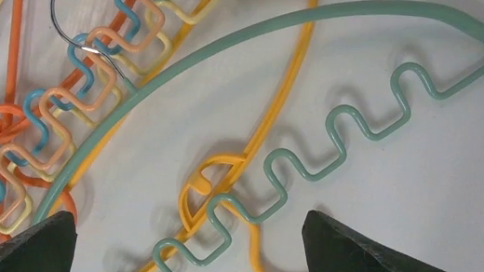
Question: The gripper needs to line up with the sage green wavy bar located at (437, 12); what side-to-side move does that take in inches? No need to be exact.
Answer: right 6 inches

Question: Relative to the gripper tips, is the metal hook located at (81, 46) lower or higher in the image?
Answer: higher

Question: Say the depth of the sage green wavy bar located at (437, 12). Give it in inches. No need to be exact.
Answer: 10 inches

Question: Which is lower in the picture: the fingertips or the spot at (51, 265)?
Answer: the spot at (51, 265)

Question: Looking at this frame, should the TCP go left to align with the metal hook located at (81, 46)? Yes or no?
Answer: yes

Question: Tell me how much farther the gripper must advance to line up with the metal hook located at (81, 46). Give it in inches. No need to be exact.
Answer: 6 inches

